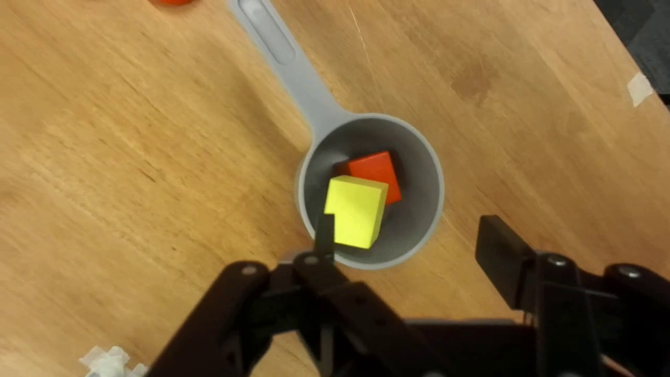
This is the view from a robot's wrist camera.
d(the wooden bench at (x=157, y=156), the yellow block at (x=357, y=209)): 12.7cm.
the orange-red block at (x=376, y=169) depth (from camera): 24.0cm.
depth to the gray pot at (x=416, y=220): 24.2cm.
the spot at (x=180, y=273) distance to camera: 24.3cm.
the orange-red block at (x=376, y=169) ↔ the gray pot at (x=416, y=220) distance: 4.1cm.
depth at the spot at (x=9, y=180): 21.6cm.
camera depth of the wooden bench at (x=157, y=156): 23.6cm.
